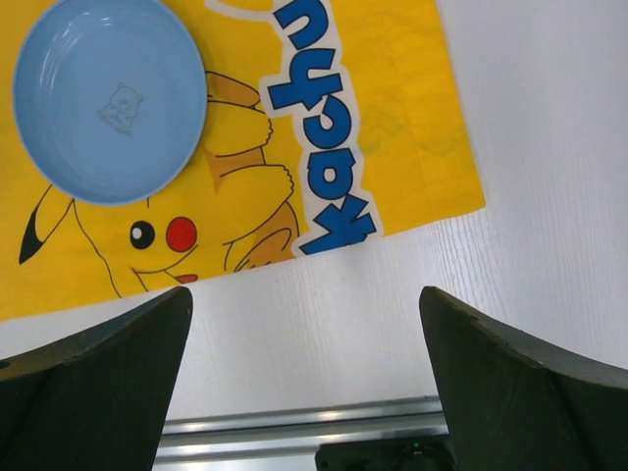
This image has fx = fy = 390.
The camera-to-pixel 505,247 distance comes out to 13.3 in.
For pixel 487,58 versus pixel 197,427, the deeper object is pixel 197,427.
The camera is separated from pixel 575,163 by 12.7 in.
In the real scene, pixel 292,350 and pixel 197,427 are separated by 5.4 in, point to point.
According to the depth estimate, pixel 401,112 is 13.3 in from the camera.
